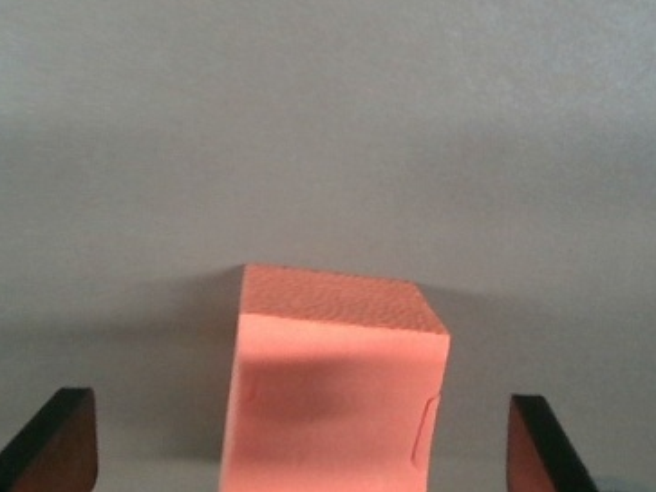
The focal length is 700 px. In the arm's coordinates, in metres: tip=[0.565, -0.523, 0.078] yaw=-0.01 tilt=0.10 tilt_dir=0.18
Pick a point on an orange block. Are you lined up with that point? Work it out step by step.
Orange block: pixel (338, 364)
Going straight down, the gripper lands at: (300, 396)
Offset right in the image ~ 0.010 m
Offset up in the image ~ 0.008 m
Image right, in the arm's axes = (cos(yaw), sin(yaw)) = (cos(-0.01), sin(-0.01)) = (1.000, -0.010)
Image up, in the arm's axes = (-sin(yaw), cos(yaw)) = (0.010, 1.000)
Move = offset right * image right + offset up * image up = 0.010 * (1.000, -0.010) + 0.008 * (0.010, 1.000) = (0.010, 0.008) m
Target = tip + move = (0.565, -0.523) + (0.010, 0.008) = (0.575, -0.515) m
Distance to move = sqrt(0.010**2 + 0.008**2) = 0.013 m
Lined up (within 0.02 m)? 0.013 < 0.02, so yes
